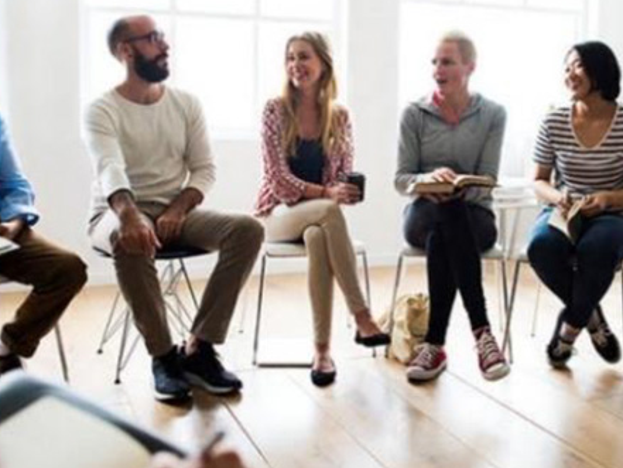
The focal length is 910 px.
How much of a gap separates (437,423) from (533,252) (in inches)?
29.7

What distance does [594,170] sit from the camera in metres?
3.18

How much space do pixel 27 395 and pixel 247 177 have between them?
12.7 feet

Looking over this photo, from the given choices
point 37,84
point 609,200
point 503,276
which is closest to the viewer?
point 609,200

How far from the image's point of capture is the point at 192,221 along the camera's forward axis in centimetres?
314

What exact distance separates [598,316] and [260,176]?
7.65 feet

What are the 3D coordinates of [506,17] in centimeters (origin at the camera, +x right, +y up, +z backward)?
(124, 138, -567)

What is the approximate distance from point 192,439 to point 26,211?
0.97 m

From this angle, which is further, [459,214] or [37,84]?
[37,84]

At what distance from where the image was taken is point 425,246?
3.26 meters

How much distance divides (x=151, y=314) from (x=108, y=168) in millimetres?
505

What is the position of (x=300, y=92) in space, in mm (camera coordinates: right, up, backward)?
(-41, 528, -3394)

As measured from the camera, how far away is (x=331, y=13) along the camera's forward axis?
17.1 feet

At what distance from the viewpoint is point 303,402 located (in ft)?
9.60

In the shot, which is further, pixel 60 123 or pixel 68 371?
pixel 60 123

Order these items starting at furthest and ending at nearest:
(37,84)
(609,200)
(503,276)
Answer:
(37,84), (503,276), (609,200)

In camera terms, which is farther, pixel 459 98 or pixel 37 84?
pixel 37 84

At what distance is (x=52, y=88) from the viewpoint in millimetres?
4638

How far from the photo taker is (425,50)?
5.52m

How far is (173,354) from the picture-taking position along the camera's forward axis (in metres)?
3.05

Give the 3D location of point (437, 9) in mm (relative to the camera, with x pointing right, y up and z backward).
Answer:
(771, 1380, -5503)

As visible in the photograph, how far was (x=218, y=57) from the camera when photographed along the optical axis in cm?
509

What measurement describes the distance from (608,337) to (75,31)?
9.84 ft
